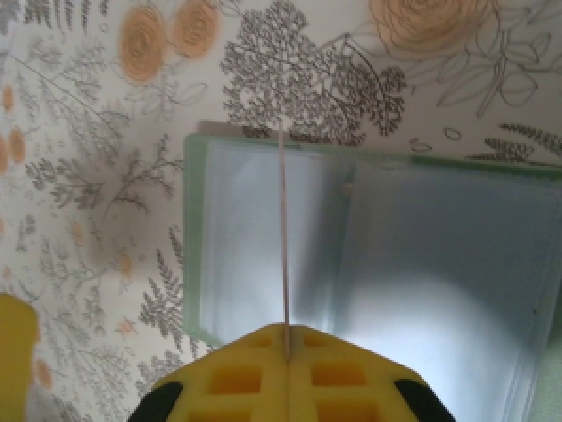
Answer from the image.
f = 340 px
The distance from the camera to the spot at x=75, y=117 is 8.9 in.
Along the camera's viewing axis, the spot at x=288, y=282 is 5.8 in out.
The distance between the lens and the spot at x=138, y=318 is 8.5 in.
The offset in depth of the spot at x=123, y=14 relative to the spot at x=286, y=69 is 2.0 in.
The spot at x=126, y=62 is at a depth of 7.6 in.
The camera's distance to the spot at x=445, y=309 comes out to 4.6 in.
